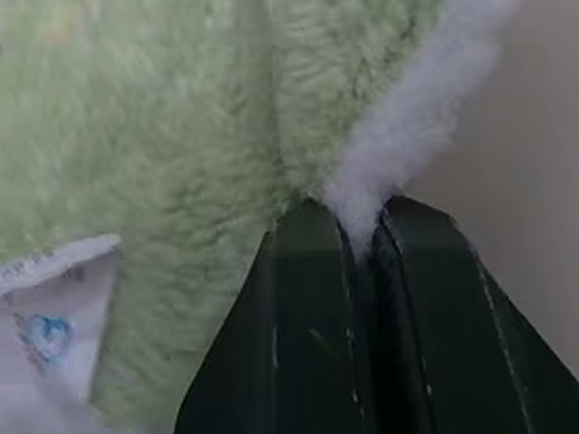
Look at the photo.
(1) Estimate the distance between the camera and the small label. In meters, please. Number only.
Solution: 0.120
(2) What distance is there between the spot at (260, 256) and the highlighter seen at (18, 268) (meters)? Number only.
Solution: Not in view.
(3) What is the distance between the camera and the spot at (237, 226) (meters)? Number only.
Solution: 0.105
